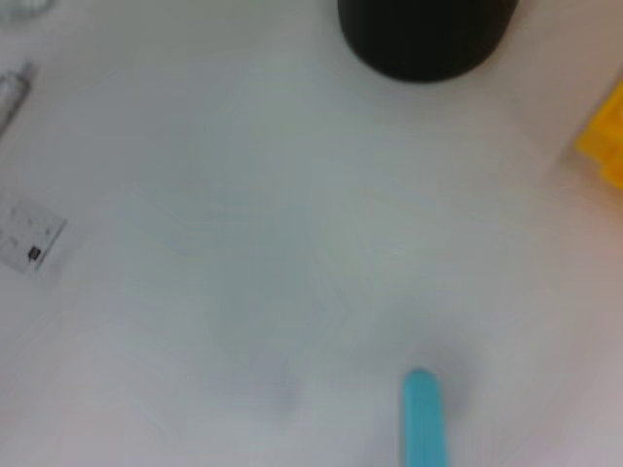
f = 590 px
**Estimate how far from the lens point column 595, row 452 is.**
Roughly 23.5 cm from the viewpoint.

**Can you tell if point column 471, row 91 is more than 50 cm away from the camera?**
no

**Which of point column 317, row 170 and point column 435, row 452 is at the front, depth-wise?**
Point column 435, row 452 is nearer the lens.

